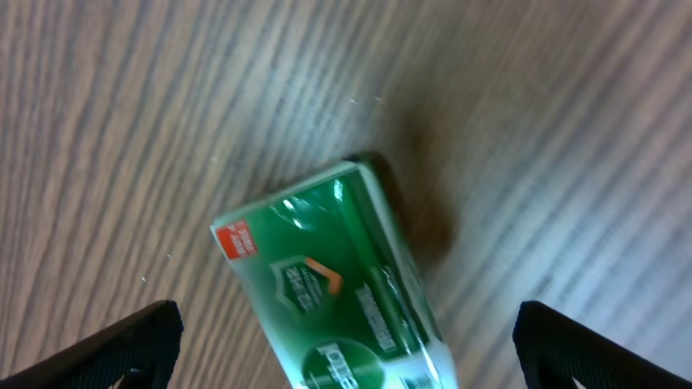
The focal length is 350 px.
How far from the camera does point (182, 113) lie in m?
0.130

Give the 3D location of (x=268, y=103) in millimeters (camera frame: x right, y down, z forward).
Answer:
(-26, -32, 125)

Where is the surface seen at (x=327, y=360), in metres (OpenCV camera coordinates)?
(-0.005, 0.054, 0.113)

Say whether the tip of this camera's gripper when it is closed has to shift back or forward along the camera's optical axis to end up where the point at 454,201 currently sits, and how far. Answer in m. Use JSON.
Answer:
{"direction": "forward", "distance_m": 0.031}

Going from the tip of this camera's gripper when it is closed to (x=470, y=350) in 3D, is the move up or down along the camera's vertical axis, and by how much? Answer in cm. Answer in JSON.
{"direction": "down", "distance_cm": 2.8}

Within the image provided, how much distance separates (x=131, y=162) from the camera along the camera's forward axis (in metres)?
0.137

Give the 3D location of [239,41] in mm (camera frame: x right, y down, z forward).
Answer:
(-36, -53, 121)

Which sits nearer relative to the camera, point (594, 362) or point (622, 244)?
point (594, 362)

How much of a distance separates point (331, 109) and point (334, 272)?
0.056m

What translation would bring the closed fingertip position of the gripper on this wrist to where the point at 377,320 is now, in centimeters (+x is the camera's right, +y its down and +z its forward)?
(1.1, 0.4, 1.2)

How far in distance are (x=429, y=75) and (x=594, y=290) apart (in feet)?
0.322

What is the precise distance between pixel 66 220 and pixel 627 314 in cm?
22.5

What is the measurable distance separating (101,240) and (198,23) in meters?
0.099

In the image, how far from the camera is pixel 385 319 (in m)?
0.107

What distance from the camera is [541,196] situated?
121mm

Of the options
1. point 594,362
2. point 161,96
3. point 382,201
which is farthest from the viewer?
point 161,96

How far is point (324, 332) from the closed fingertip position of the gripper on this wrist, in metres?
0.019

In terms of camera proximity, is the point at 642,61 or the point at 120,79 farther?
the point at 120,79

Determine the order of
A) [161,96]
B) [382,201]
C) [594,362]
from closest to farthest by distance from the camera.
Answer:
[594,362]
[382,201]
[161,96]

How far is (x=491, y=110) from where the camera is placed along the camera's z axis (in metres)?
0.117

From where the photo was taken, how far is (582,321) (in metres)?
0.130

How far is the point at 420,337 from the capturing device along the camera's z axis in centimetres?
10.9

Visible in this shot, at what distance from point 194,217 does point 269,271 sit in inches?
1.95

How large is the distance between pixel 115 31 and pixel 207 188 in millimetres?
65

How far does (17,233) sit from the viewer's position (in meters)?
0.152

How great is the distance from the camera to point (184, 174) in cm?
13.6

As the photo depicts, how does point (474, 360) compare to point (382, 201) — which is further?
point (474, 360)
